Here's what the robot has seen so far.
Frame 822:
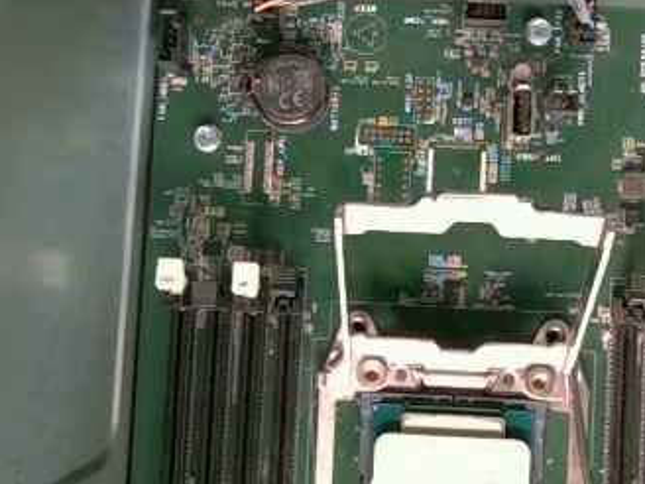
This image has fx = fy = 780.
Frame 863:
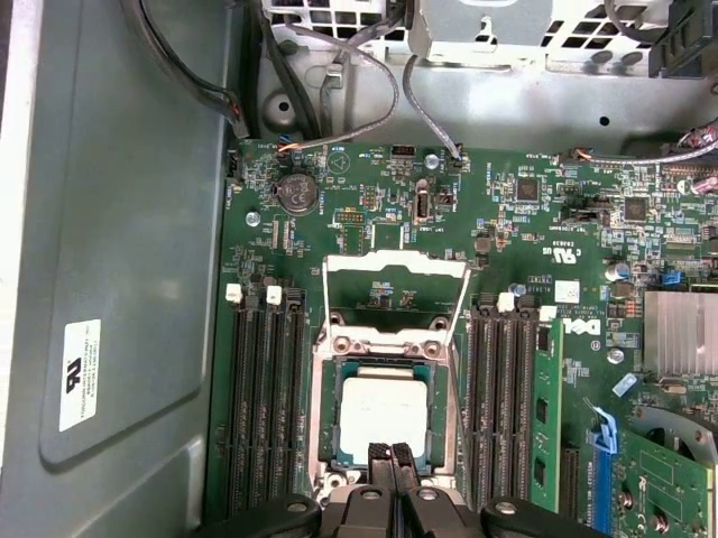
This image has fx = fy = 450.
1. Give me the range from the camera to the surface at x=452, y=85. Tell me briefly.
That's 10.1 inches.
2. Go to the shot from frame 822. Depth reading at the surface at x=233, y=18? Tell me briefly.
Roughly 9.2 inches from the viewpoint.
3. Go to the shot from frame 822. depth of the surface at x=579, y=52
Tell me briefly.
Depth: 8.6 inches.
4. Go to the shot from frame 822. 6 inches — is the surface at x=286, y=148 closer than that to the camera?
No
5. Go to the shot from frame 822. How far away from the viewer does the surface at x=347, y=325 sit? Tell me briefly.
It's about 8.1 inches away.
